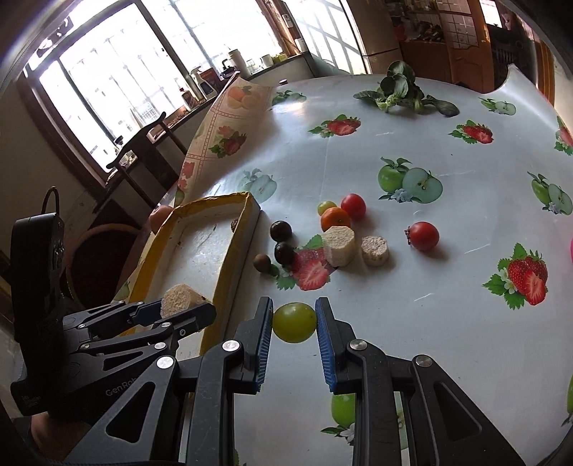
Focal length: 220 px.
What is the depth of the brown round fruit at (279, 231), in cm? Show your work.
True size ≈ 2.9 cm
Edges: (269, 233), (291, 229)
Size in pixels = sqrt((291 - 269)^2 + (233 - 229)^2) = 22 px
Distance = focal length * true size / size in pixels = 220 * 2.9 / 22 = 29.0 cm
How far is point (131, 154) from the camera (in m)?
0.994
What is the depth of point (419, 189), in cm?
24.7
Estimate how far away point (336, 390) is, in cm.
6.6
